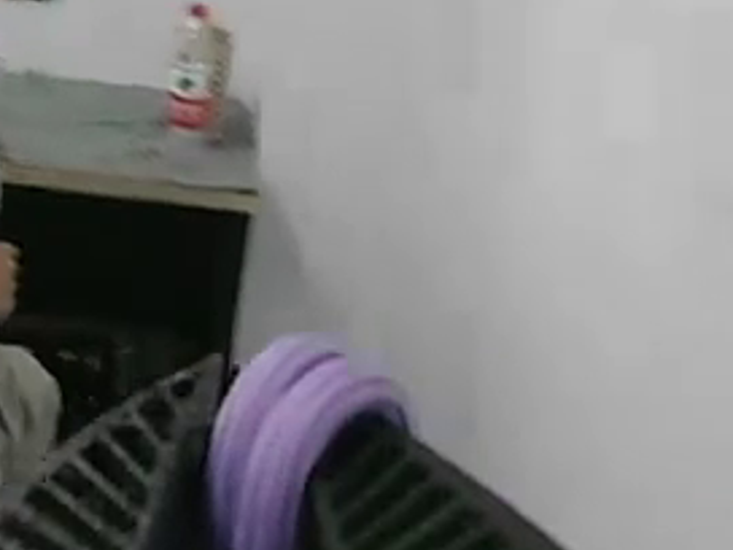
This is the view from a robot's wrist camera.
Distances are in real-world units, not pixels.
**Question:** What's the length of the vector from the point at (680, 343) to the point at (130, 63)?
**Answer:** approx. 1.49m

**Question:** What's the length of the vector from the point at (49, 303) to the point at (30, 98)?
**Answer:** approx. 0.35m

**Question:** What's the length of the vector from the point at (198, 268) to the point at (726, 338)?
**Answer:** approx. 1.32m

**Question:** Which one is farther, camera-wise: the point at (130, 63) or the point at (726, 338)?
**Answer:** the point at (130, 63)

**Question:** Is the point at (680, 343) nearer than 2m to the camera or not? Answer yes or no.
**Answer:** yes

